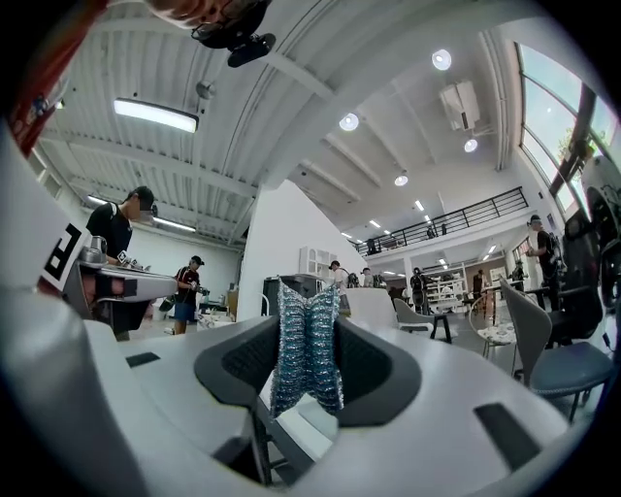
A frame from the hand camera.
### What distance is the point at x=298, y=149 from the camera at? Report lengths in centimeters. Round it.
143 centimeters

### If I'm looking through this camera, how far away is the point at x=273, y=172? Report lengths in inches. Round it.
69 inches

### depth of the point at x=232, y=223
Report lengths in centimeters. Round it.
356 centimeters

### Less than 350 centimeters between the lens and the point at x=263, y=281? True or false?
true

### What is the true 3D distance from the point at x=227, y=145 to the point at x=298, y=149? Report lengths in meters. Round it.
1.00 meters

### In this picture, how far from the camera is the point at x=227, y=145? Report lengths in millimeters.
1530 millimeters

